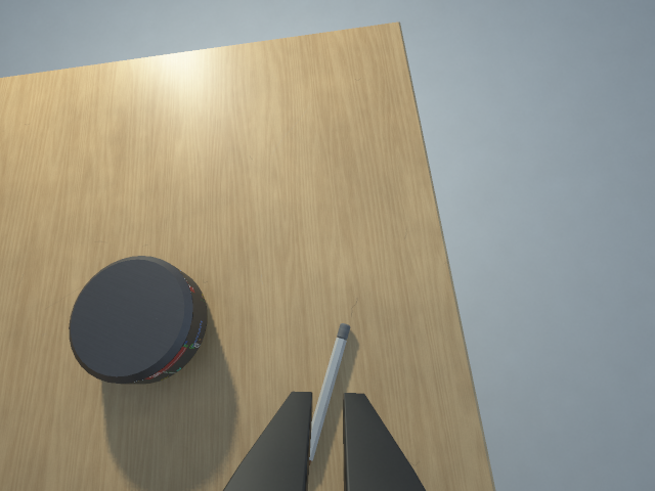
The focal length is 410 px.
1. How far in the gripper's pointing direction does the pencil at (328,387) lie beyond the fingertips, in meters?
0.101 meters
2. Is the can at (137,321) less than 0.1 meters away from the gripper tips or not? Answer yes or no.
no
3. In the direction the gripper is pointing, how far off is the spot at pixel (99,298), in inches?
5.1 inches
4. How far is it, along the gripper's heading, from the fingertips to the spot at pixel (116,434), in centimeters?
8.9 centimeters
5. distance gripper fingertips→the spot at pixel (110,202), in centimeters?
28.9 centimeters
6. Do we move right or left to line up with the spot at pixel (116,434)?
left
